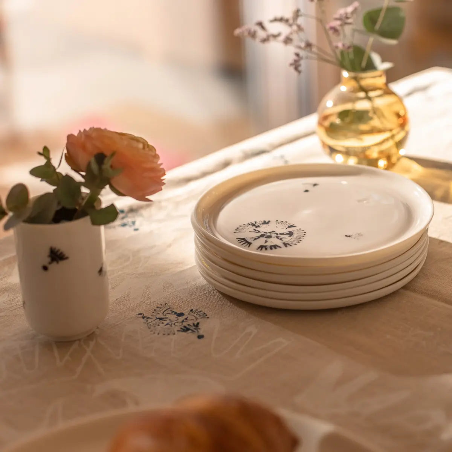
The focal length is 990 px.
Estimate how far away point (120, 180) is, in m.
0.706
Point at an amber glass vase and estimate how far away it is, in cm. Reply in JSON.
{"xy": [363, 121], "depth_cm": 97.3}
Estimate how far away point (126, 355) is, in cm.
73.1
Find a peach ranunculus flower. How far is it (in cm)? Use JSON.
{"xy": [124, 158], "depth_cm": 70.3}
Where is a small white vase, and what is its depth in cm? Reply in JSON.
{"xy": [63, 277], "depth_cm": 71.9}
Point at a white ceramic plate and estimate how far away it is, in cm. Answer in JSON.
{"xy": [314, 214], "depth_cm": 85.2}
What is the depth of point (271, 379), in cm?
69.8
